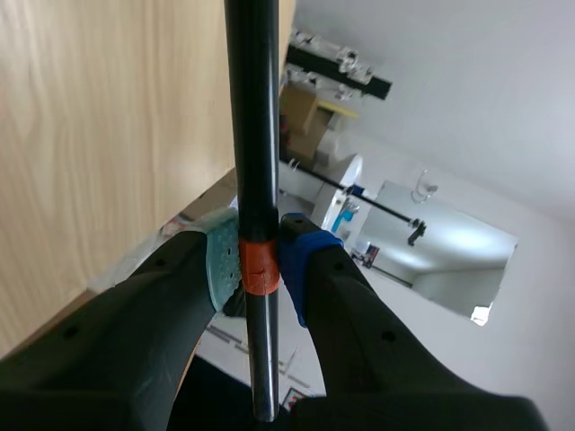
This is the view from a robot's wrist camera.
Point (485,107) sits 160 cm from the camera.
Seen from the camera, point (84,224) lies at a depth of 24 cm.
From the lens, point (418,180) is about 235 cm away.
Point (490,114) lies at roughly 163 cm from the camera.
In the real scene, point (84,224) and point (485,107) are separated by 178 cm, point to point.
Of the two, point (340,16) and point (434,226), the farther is point (434,226).
